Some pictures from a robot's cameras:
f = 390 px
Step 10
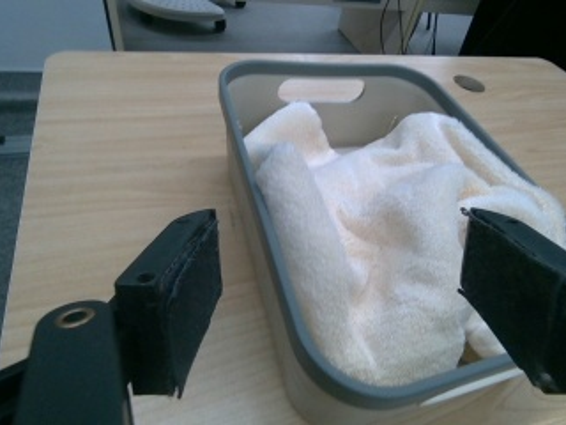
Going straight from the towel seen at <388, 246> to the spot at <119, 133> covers 274mm.
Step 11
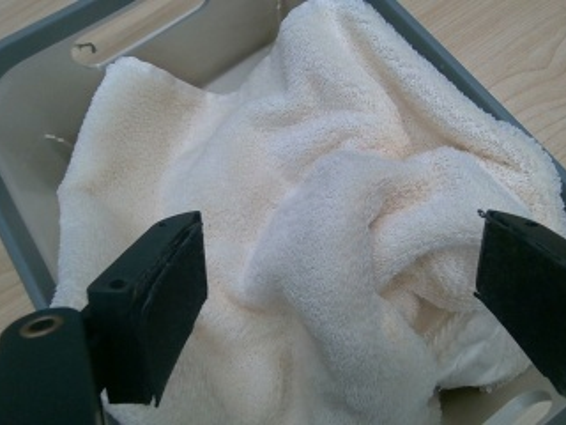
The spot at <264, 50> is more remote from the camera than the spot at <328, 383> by 135mm.
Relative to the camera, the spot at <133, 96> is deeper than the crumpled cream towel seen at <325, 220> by 82mm.
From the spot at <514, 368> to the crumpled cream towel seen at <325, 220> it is 114mm.
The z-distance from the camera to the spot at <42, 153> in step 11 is 217mm.
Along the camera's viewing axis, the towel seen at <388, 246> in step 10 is 222mm out.
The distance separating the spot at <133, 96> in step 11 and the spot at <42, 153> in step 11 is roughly 58mm.
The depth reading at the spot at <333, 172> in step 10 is 276mm.
